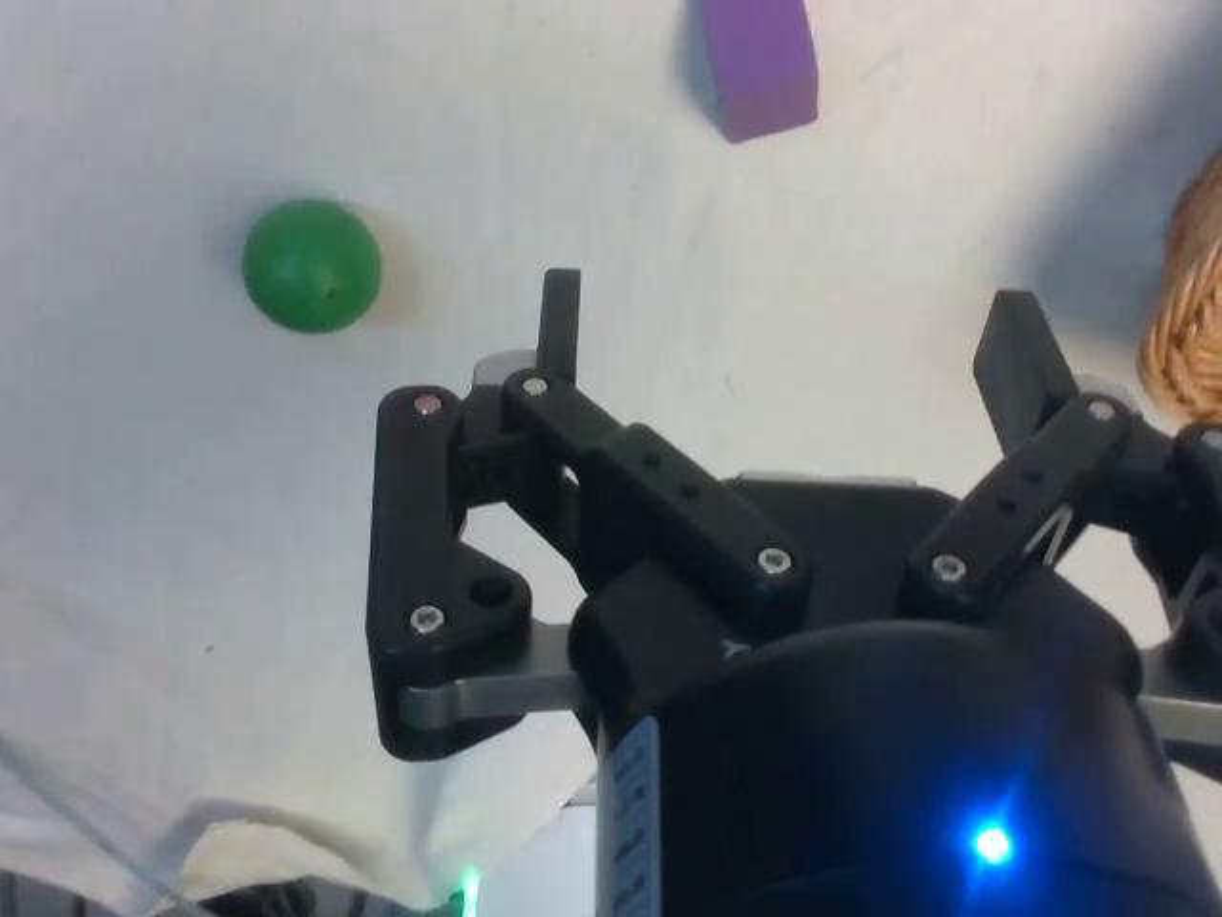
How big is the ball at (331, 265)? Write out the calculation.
Actual span ≈ 4.4 cm
Edges: (241, 265), (380, 265)
Apparent span = 380 − 241 = 139 px
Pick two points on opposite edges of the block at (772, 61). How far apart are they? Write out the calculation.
Actual span ≈ 2.8 cm
Edges: (715, 72), (814, 53)
Apparent span = √((814 − 715)² + (72 − 53)²) = 101 px
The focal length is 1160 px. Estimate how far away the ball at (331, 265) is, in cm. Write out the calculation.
Depth = focal length × actual span ÷ apparent span = 1160 × 4.4 ÷ 139 = 36.7 cm
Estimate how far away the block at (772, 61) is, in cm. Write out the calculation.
Depth = focal length × actual span ÷ apparent span = 1160 × 2.8 ÷ 101 = 32.2 cm
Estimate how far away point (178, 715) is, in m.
0.579
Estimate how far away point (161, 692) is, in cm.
56.7
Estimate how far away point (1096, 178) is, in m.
0.390
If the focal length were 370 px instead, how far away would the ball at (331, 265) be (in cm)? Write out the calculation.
Depth = focal length × actual span ÷ apparent span = 370 × 4.4 ÷ 139 = 11.7 cm
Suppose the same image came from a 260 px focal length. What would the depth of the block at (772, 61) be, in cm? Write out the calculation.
Depth = focal length × actual span ÷ apparent span = 260 × 2.8 ÷ 101 = 7.2 cm
